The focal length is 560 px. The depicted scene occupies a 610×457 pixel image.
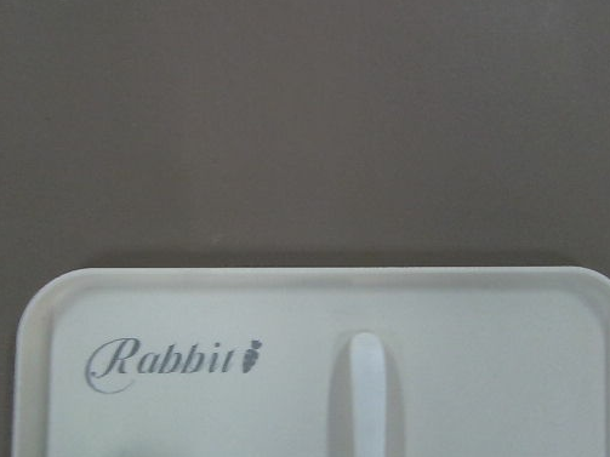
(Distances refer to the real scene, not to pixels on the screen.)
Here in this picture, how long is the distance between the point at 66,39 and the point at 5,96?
42 mm

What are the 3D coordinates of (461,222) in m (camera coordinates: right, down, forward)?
(0.082, -0.003, 0.298)

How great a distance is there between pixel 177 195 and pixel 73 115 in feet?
0.22

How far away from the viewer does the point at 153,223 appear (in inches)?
11.23

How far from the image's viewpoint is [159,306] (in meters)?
0.28

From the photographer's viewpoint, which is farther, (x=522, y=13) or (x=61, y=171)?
(x=522, y=13)

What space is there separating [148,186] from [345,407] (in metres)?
0.15

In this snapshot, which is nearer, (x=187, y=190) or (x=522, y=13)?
(x=187, y=190)

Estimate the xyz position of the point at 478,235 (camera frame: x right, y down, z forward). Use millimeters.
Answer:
(90, 4, 298)

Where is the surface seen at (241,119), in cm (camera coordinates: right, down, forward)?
(-3.3, -5.6, 29.3)

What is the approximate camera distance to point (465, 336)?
0.29m

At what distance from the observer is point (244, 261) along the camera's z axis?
0.943 ft

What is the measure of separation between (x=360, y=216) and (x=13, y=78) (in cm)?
19.1

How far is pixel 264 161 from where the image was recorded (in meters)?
0.29

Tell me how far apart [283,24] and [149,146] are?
0.09 m

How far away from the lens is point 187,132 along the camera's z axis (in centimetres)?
29.0

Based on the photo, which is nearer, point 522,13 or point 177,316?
point 177,316

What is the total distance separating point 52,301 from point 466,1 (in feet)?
0.87

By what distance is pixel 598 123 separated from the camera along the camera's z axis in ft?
1.00

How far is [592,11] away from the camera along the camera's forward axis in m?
0.31

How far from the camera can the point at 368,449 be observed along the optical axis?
28.0cm
